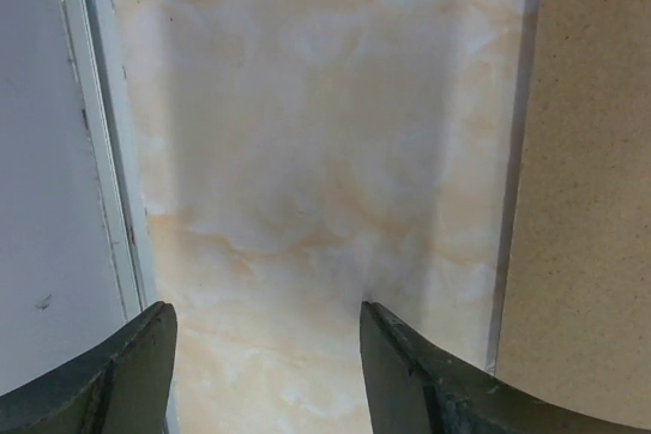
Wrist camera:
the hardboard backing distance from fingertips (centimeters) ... 9.2
